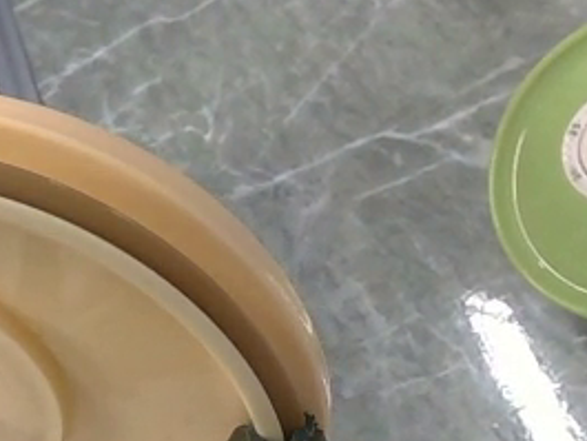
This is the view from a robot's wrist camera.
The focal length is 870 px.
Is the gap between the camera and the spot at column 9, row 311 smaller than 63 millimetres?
No
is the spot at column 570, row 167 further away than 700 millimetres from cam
No
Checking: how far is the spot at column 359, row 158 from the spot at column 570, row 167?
161 millimetres
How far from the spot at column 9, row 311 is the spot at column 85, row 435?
27 millimetres
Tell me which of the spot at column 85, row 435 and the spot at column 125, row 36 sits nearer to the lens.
The spot at column 85, row 435
